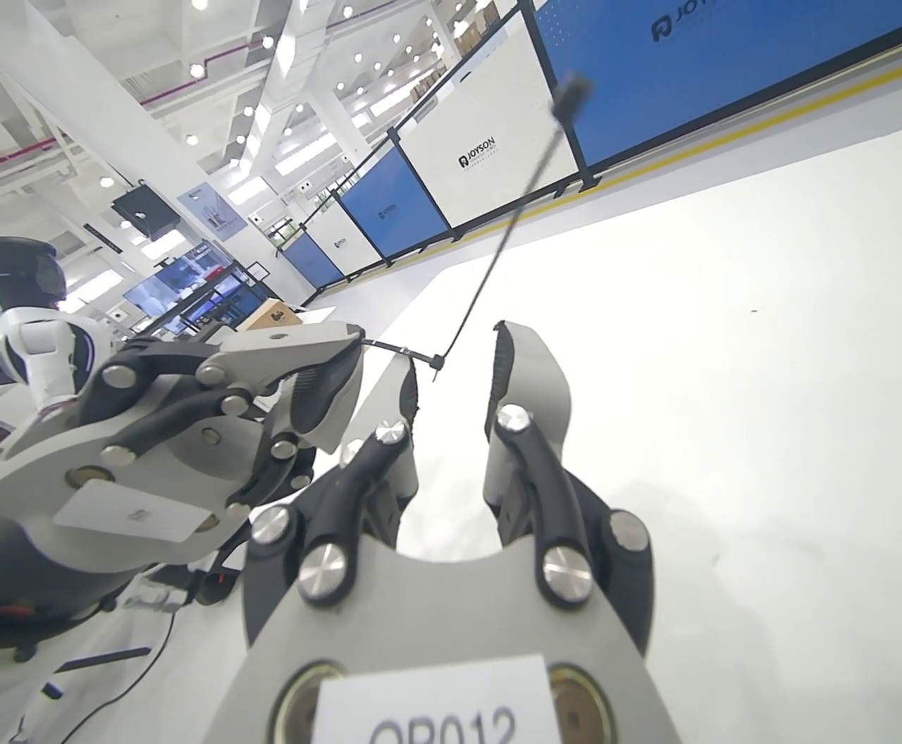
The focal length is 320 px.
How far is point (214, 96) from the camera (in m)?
4.114
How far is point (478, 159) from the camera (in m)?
2.513
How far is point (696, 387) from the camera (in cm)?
21.6
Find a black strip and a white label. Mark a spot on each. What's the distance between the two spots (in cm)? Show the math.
Black strip: pixel (537, 34), depth ≈ 181.3 cm
White label: pixel (499, 701), depth ≈ 4.1 cm
Offset in the image plane ≈ 190.9 cm
Depth offset = 181.3 - 4.1 = 177.2 cm
Total distance = √(offset in the image plane² + depth offset²) = √(190.9² + 177.2²) = 260.5 cm
